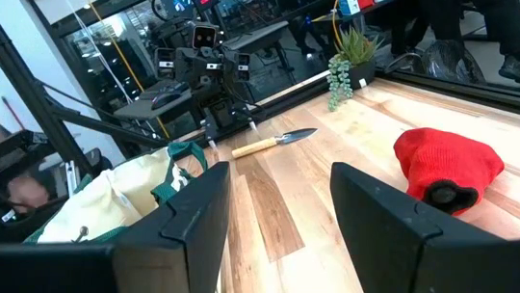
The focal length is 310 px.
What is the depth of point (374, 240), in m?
0.08
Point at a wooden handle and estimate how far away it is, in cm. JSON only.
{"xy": [268, 143], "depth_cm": 61.3}
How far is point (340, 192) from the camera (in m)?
0.10
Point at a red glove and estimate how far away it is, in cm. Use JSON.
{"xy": [450, 164], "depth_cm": 28.1}
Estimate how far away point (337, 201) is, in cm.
9.9
